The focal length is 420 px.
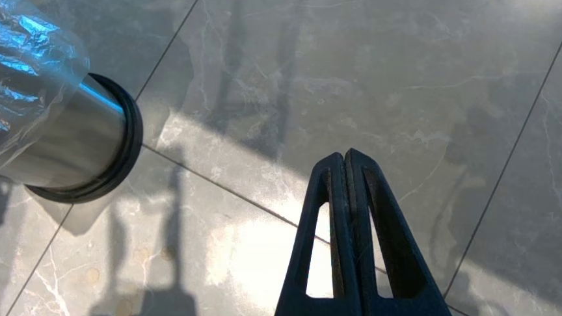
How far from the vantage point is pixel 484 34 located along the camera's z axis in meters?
0.666

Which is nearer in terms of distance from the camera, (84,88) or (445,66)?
(84,88)

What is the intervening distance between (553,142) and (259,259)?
0.488 m

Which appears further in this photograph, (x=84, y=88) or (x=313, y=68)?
(x=313, y=68)

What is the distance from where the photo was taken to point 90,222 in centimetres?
69.3

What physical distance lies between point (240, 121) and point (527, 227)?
1.553 ft

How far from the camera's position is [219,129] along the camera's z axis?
0.696 m

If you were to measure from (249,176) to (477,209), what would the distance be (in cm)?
35.4

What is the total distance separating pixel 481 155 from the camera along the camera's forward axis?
0.619 metres

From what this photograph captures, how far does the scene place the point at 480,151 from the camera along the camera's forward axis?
62.1 cm

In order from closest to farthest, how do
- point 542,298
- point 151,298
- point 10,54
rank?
1. point 10,54
2. point 542,298
3. point 151,298

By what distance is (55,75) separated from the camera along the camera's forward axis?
0.489 m

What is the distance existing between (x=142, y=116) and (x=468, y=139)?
0.534 meters

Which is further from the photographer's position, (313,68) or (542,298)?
(313,68)

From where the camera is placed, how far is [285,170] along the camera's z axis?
0.663 meters

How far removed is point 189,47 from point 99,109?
195 mm

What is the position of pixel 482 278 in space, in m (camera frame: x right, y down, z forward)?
(0.295, 0.176, 0.576)

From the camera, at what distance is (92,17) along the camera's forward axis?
780 mm

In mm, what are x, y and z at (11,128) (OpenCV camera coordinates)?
(-282, -30, 459)

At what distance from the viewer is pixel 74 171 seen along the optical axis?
63.5 cm

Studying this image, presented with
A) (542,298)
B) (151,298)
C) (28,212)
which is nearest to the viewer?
(542,298)

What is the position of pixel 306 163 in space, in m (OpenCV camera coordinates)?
(0.040, 0.010, 0.645)

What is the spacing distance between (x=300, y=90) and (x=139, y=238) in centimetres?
35.4
